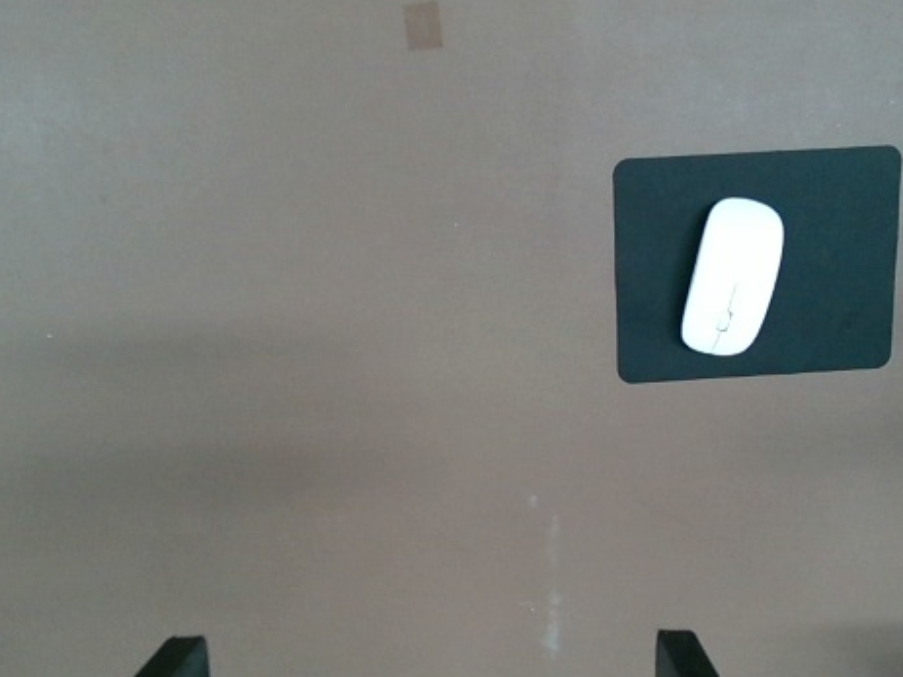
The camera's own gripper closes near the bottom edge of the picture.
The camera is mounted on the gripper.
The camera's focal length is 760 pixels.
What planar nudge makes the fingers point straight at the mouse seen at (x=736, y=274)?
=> Right 0.186 metres, then up 0.091 metres.
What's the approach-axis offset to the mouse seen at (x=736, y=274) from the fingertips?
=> 0.374 metres.
